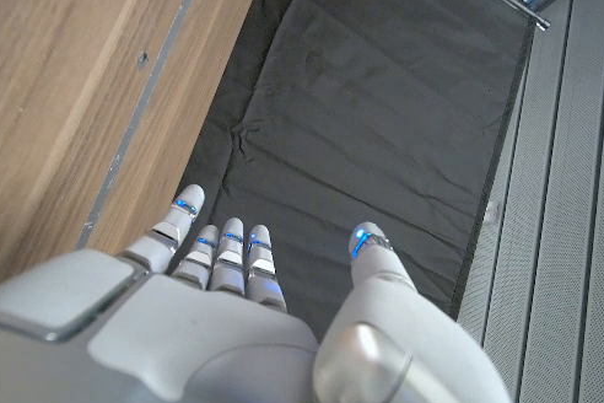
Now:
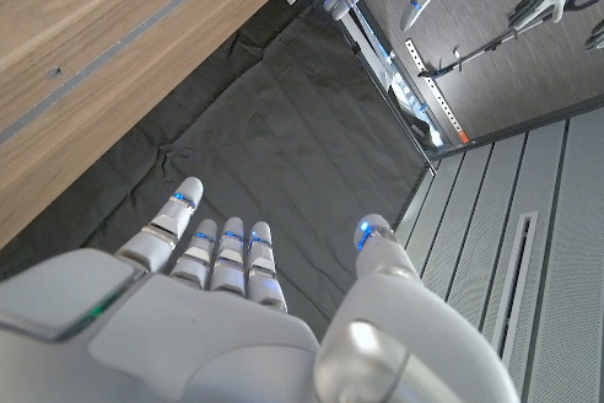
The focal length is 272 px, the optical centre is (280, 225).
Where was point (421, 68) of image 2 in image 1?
out of view
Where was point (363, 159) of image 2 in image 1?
[446, 49]
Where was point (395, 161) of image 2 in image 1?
[488, 34]
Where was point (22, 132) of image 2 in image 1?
[134, 139]
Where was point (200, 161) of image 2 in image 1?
[271, 129]
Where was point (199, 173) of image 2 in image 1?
[272, 143]
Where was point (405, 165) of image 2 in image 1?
[502, 33]
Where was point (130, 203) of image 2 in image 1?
[225, 193]
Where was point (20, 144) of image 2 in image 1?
[135, 154]
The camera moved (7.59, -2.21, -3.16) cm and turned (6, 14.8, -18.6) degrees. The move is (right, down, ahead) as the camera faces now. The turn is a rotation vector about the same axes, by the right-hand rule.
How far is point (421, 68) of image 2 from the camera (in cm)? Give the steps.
In image 1: out of view, so can't triangulate
Estimated depth ≈ 185.3 cm
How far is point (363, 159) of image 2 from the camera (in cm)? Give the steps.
In image 1: (446, 49)
Lens distortion: small, but non-square pixels can throw off triangulation
Estimated depth ≈ 99.3 cm
